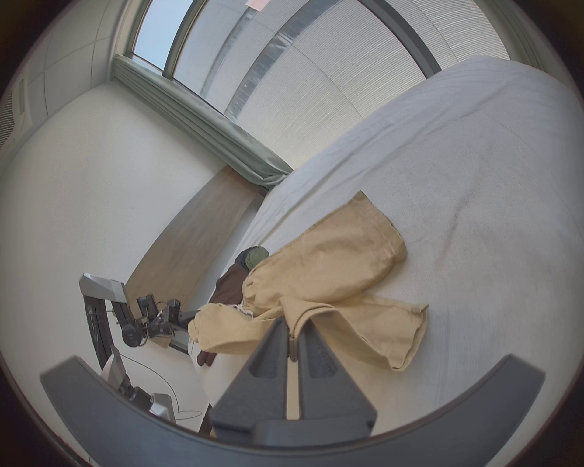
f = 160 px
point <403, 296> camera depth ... 175 mm
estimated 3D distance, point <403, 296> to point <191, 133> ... 1742 mm
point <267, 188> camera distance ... 1502 mm
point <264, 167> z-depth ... 1292 mm
